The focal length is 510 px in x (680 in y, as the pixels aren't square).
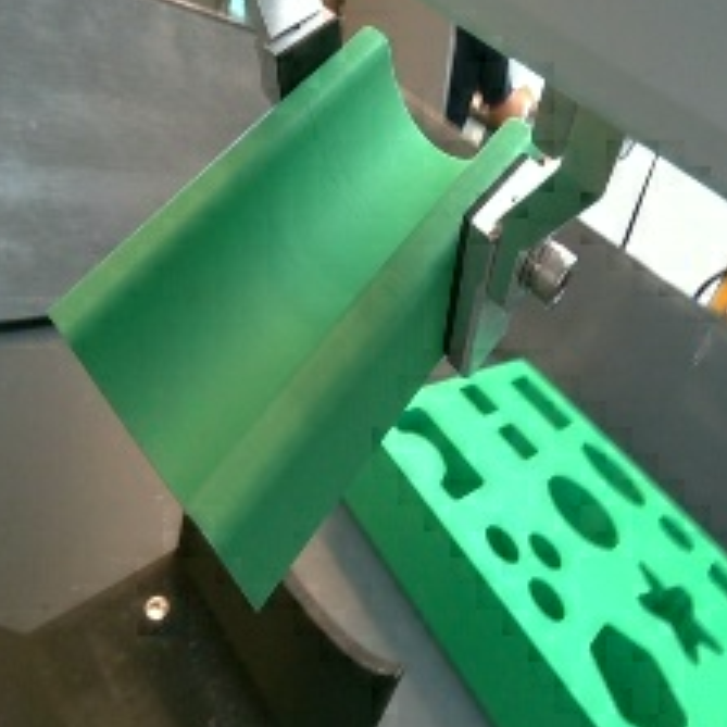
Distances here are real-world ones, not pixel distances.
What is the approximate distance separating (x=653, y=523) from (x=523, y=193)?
354 mm

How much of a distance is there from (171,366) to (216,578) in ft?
0.52

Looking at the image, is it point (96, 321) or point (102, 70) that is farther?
point (102, 70)

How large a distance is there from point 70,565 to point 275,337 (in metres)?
0.19

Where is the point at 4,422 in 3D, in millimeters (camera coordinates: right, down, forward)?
(-199, 24, 280)

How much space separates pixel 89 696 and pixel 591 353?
500 millimetres

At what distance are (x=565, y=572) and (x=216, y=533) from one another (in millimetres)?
267

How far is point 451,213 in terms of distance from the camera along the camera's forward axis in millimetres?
110

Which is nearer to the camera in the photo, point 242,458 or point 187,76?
point 242,458

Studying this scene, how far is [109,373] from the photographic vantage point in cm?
10.0

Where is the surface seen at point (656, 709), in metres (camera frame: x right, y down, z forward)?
(0.159, 0.140, 0.276)

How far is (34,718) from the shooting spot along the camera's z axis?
182mm

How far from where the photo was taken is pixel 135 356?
0.335 feet

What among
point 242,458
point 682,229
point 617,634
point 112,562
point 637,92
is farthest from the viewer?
point 682,229

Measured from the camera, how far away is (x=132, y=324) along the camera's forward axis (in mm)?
102

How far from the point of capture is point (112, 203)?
1.252 ft

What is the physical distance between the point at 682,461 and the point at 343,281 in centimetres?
49.5

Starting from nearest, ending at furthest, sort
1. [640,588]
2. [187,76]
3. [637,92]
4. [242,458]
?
[637,92] → [242,458] → [640,588] → [187,76]

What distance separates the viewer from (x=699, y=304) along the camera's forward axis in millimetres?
493

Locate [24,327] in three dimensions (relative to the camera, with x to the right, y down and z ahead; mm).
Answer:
(-224, -18, 332)

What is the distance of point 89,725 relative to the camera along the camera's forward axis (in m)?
0.20

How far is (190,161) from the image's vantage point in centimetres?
44.1

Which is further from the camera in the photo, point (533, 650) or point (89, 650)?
point (533, 650)
